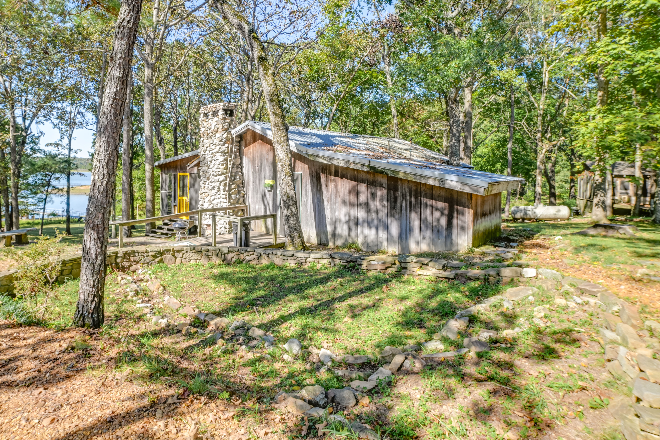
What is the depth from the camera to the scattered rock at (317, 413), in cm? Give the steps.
Opposite edges: (303, 413), (328, 414)
Actual span parallel to the image plane ≈ 22.8 cm
Span in pixels = √((328 − 303)² + (414 − 413)²) = 25 px
Focal length ≈ 340 px
Depth = focal length × actual span / span in pixels = 340 × 22.8 / 25 = 310.1 cm
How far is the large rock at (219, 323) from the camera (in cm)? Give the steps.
Opposite edges: (209, 325), (231, 322)
Actual span parallel to the image plane ≈ 34.0 cm
Span in pixels = √((231 − 209)² + (325 − 322)²) = 22 px
Depth = focal length × actual span / span in pixels = 340 × 34.0 / 22 = 525.5 cm
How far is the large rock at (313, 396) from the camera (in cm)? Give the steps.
Opposite edges: (298, 394), (325, 394)
Actual span parallel to the image plane ≈ 27.7 cm
Span in pixels = 325 − 298 = 27 px
Depth = focal length × actual span / span in pixels = 340 × 27.7 / 27 = 348.8 cm
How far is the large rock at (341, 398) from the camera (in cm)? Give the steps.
Opposite edges: (326, 392), (356, 402)
Actual span parallel to the image plane ≈ 32.0 cm
Span in pixels = √((356 − 326)² + (402 − 392)²) = 32 px
Depth = focal length × actual span / span in pixels = 340 × 32.0 / 32 = 340.0 cm
